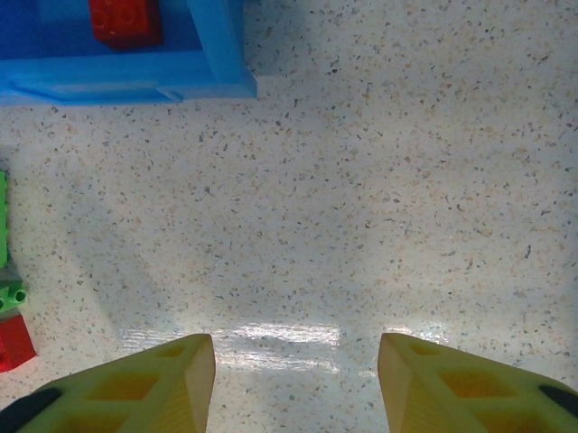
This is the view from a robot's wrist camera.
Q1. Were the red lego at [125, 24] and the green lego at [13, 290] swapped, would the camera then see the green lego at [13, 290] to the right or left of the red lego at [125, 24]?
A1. right

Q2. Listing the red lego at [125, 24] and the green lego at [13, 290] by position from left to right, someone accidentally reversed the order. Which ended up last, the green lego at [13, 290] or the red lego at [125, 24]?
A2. the green lego

